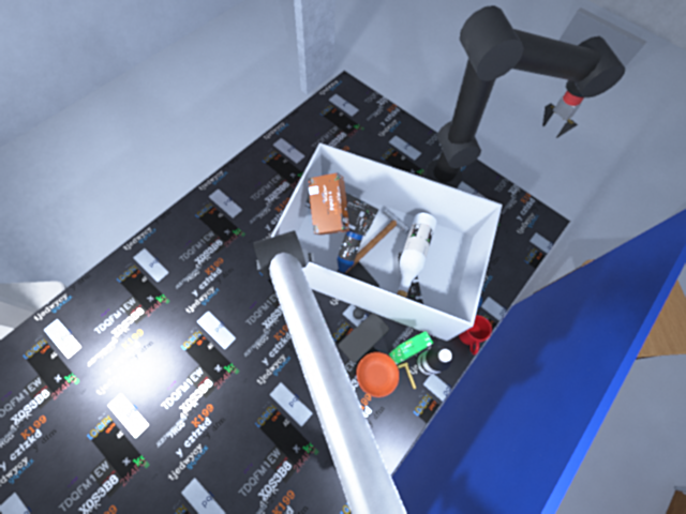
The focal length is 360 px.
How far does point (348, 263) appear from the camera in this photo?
1.145m

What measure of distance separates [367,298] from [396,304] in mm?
93

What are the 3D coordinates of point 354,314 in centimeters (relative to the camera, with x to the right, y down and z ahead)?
(3.6, 18.1, 114.4)

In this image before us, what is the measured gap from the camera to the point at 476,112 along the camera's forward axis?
102.9 cm

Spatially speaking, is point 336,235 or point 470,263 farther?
point 336,235

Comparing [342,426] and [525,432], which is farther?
[525,432]

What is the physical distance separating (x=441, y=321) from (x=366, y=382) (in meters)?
0.295

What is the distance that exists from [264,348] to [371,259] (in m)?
0.458

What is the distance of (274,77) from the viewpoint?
104.28 inches

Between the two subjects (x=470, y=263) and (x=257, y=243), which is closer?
(x=257, y=243)

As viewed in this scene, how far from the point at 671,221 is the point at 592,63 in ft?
1.722

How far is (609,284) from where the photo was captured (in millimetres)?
1137

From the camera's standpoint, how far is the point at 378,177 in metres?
1.199

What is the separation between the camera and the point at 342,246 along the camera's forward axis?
1.141 m

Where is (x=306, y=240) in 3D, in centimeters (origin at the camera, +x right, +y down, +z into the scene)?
(-13.0, -5.8, 126.9)

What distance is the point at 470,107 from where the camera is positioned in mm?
1012

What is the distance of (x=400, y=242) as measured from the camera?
1281 millimetres
